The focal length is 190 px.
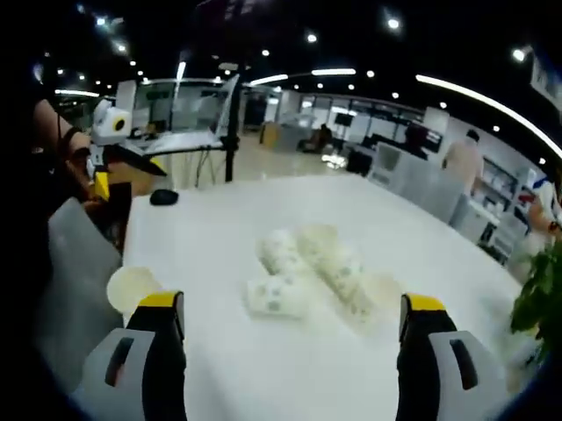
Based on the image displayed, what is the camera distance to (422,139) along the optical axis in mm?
2074

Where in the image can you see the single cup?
(132, 289)

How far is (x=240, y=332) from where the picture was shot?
0.216 m

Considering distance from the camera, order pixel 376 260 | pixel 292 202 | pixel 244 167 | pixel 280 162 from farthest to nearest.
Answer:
pixel 280 162 → pixel 244 167 → pixel 292 202 → pixel 376 260

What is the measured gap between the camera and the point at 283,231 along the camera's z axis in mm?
333

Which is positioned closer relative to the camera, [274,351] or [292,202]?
[274,351]

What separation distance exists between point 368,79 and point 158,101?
599.9cm

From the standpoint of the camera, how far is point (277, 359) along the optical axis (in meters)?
0.191

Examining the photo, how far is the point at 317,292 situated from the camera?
12.14 inches

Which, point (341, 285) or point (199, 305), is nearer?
point (199, 305)

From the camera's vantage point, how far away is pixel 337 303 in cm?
29.2

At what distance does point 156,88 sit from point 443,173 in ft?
20.979

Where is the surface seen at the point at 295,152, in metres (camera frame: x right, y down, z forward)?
(0.162, -1.770, 5.170)

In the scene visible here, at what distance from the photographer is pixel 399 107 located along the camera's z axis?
3929 mm

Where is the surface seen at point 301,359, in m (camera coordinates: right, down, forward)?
(0.016, 0.196, 0.195)

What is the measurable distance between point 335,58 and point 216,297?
191.76 inches

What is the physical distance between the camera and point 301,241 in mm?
329

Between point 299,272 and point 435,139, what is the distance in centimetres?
306.8
